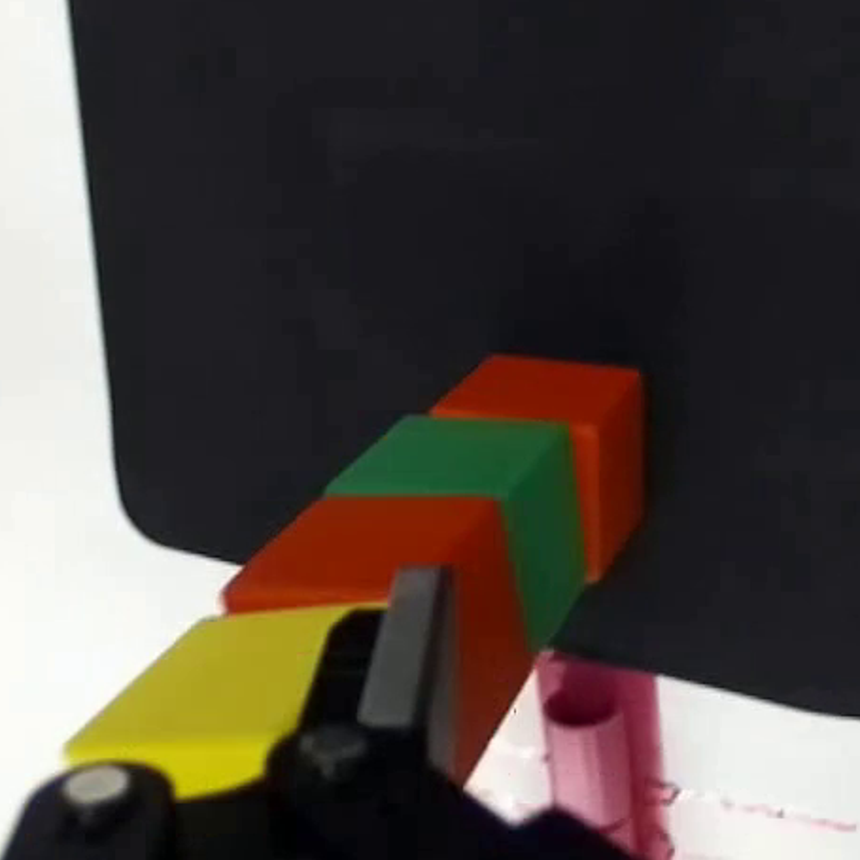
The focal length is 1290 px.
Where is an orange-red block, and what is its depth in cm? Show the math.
Location: (581, 395)
Edge pixels: (501, 355), (642, 508)
Span in the image = √((642 - 501)² + (508 - 355)²) = 208 px
True span ≈ 6.3 cm
Distance from the camera = focal length × true span / span in the image = 1290 × 6.3 / 208 = 39.1 cm
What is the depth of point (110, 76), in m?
0.41
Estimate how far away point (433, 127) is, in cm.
38.2
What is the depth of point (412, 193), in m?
0.39
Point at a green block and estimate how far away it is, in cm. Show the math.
Location: (447, 458)
Edge pixels: (398, 423), (583, 565)
Span in the image = √((583 - 398)² + (565 - 423)²) = 233 px
True span ≈ 6.3 cm
Distance from the camera = focal length × true span / span in the image = 1290 × 6.3 / 233 = 34.9 cm
